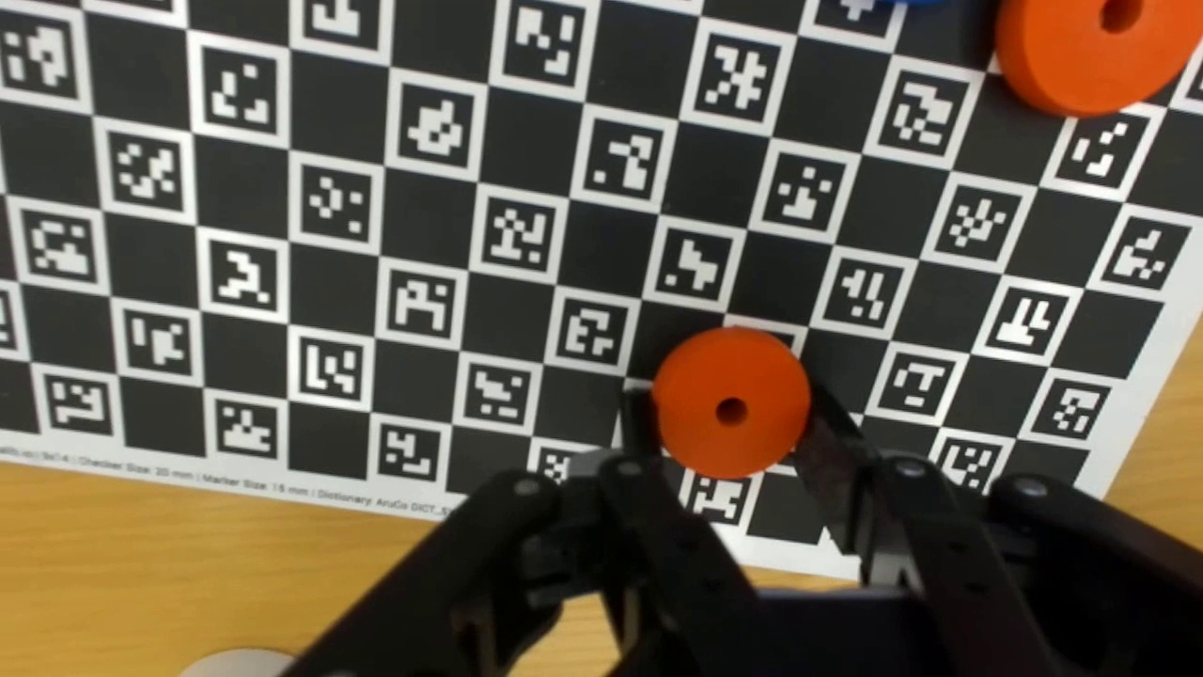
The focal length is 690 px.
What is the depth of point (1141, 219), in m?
0.152
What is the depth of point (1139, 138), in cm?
14.6
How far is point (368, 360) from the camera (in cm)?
16.4
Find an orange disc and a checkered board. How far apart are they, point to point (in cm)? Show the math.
Orange disc: at (733, 386), depth ≈ 15.5 cm
Checkered board: at (386, 217), depth ≈ 15.1 cm
Gap in the image plane ≈ 8.5 cm
Depth gap = 15.5 − 15.1 = 0.4 cm
Straight-line distance = √(gap in the image plane² + depth gap²) = √(8.5² + 0.4²) = 8.5 cm
